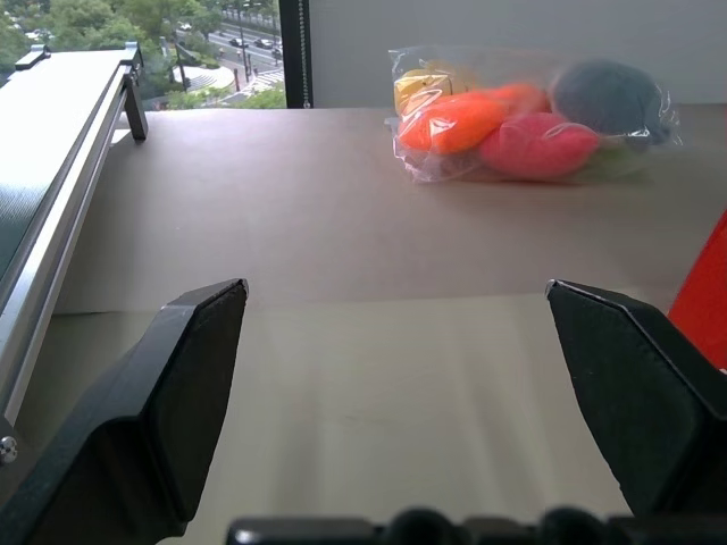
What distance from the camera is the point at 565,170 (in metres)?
0.357

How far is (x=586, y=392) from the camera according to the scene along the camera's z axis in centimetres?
8.8

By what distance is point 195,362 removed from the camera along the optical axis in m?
0.071

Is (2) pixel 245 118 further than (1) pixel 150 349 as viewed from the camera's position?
Yes

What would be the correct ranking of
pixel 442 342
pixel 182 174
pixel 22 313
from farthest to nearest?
pixel 182 174, pixel 442 342, pixel 22 313

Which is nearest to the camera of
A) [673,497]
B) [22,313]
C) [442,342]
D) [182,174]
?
[673,497]

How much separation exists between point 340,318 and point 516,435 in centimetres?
10.6

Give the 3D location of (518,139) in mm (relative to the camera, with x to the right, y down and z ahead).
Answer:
(118, -105, 344)

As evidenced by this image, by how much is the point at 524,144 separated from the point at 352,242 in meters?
0.156

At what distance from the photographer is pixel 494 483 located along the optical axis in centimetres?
17.3

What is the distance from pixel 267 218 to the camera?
331mm

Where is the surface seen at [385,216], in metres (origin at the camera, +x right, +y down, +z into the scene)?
(0.015, -0.044, 0.341)

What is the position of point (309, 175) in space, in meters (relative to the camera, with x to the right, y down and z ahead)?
(-0.049, -0.087, 0.393)

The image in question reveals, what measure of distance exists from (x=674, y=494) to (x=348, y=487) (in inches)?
5.06

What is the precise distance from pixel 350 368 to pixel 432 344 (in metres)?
0.045

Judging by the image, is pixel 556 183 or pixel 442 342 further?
pixel 556 183

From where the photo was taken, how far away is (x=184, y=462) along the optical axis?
0.067m

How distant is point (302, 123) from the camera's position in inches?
19.62

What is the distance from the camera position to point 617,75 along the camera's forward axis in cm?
36.6

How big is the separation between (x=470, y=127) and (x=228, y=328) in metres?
0.313

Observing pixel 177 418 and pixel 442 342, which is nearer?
pixel 177 418

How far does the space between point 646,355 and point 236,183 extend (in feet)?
1.158

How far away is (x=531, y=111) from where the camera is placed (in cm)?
35.8
